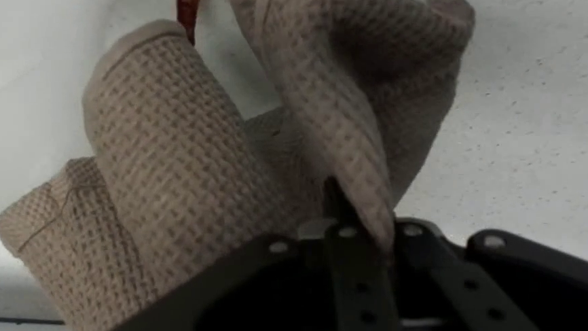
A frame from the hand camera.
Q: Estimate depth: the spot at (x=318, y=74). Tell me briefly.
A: The camera is 14.0 centimetres from the spot at (x=318, y=74).
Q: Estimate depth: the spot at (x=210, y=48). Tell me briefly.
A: The camera is 27.1 centimetres from the spot at (x=210, y=48).
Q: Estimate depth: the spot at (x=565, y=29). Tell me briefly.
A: The camera is 30.3 centimetres from the spot at (x=565, y=29).
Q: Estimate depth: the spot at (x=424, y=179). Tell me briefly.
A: The camera is 37.3 centimetres from the spot at (x=424, y=179).
